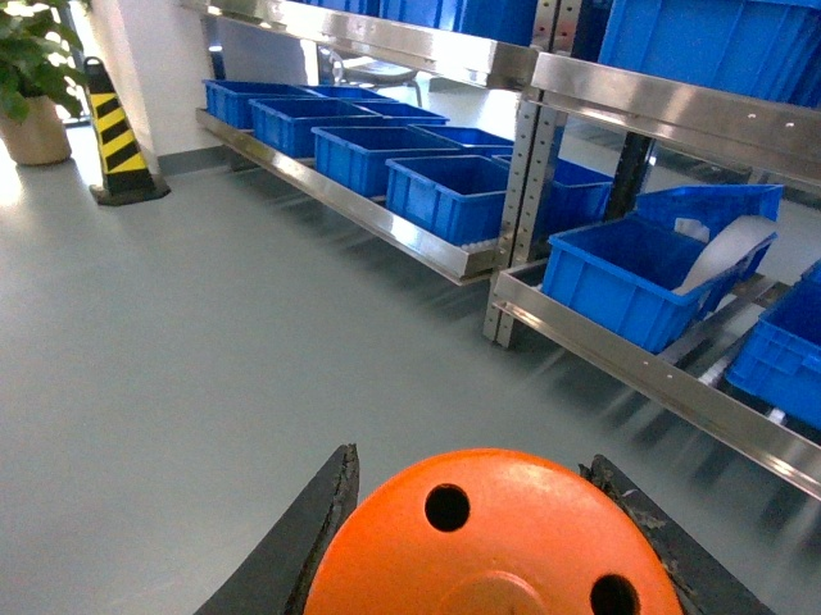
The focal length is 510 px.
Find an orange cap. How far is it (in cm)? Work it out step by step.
Position in the image: (477, 532)
Edges: (339, 532), (639, 532)
Size in pixels = 639 - 339 = 300 px
Real size ≈ 4.0 cm
Distance = focal length * real size / size in pixels = 510 * 4.0 / 300 = 6.8 cm
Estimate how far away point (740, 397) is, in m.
1.178
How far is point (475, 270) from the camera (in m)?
1.570
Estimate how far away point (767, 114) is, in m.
0.833
